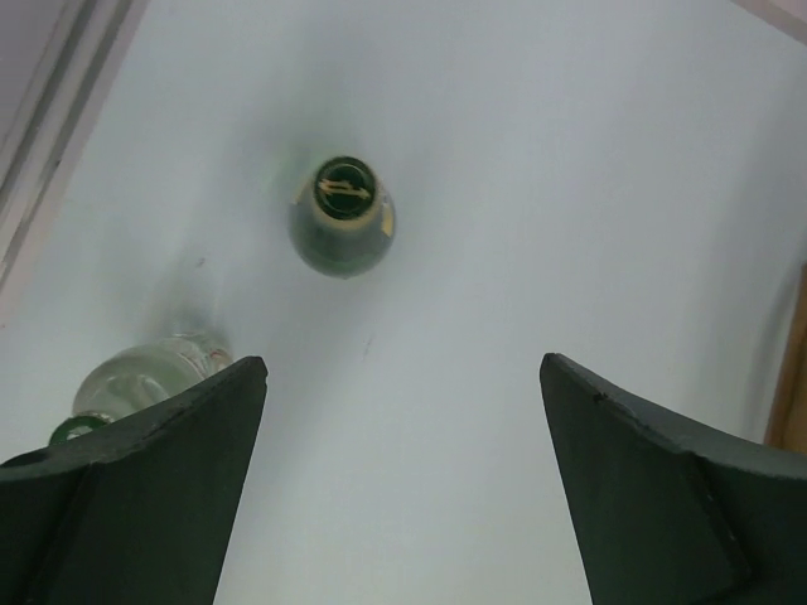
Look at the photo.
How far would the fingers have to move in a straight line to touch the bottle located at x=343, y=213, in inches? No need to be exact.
3
